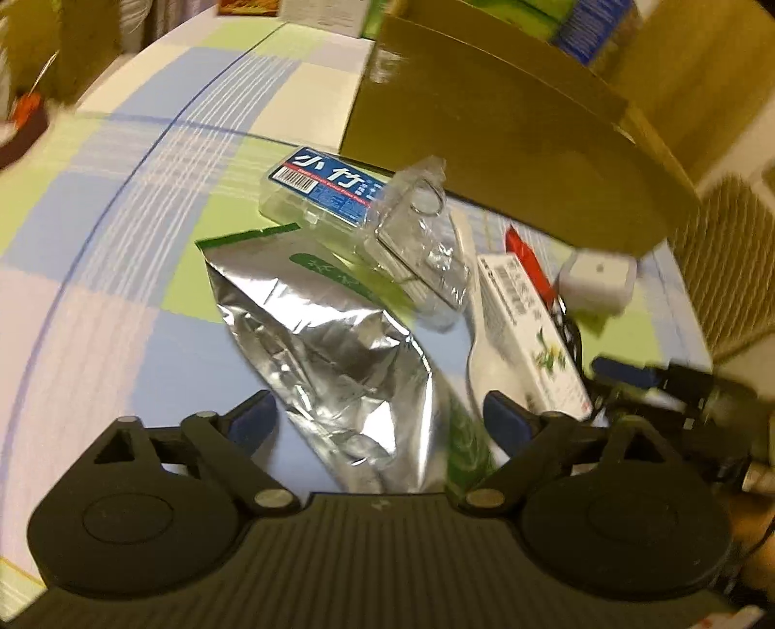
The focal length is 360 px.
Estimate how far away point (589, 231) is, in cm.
30.2
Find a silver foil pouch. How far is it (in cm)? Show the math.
Pixel: (367, 398)
Edge pixels: (284, 402), (396, 318)
Span in pixels = √((396 - 284)² + (402 - 318)²) = 140 px
Actual span ≈ 5.9 cm
Depth = focal length × actual span / span in pixels = 360 × 5.9 / 140 = 15.2 cm
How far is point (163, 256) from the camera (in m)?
0.188
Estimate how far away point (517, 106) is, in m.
0.213
